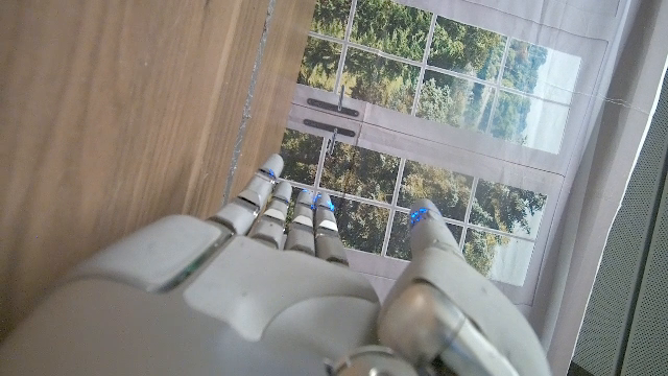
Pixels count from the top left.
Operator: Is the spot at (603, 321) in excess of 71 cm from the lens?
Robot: Yep.
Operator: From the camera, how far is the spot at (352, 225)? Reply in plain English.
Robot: It's about 57 cm away.
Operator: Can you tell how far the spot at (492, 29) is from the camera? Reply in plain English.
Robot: Looks like 57 cm.
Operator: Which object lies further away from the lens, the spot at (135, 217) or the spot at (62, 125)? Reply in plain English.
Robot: The spot at (135, 217) is the more distant one.
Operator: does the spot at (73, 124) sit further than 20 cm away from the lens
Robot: Nope.
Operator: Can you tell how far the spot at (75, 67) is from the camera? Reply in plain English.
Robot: Estimated at 10 cm.
